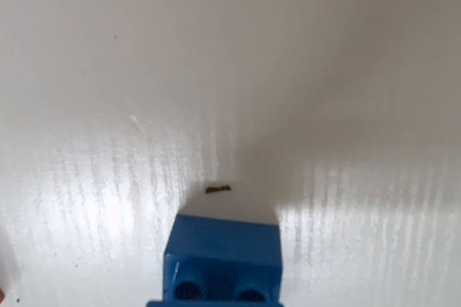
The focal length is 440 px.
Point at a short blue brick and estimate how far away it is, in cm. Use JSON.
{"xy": [224, 262], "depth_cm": 11.4}
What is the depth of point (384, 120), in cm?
12.2
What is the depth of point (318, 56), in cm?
11.8
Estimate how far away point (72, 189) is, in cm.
13.6
